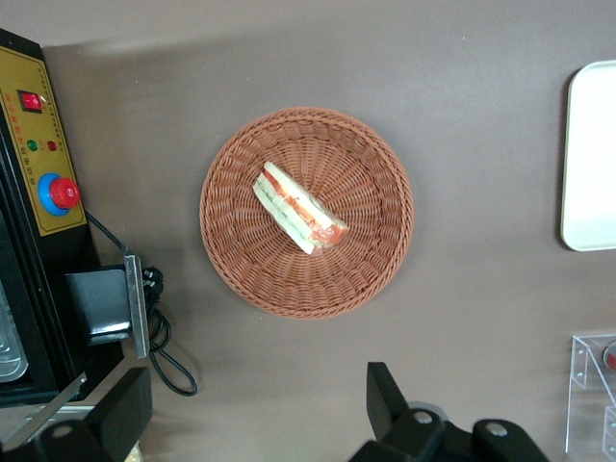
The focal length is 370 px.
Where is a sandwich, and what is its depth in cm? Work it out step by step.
Pixel: (297, 210)
Edge pixels: (281, 227), (309, 193)
Size in pixels = sqrt((309 - 281)**2 + (227 - 193)**2) = 44 px
True size ~ 5.6 cm
Distance = focal length * true size / size in pixels = 370 * 5.6 / 44 = 47.1 cm
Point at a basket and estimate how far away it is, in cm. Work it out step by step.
Pixel: (366, 173)
Edge pixels: (199, 213), (414, 213)
Size in pixels = 414 - 199 = 215 px
True size ~ 29.3 cm
Distance = focal length * true size / size in pixels = 370 * 29.3 / 215 = 50.4 cm
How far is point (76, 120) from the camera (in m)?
0.542
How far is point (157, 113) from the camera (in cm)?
53.7
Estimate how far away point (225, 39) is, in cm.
51.5
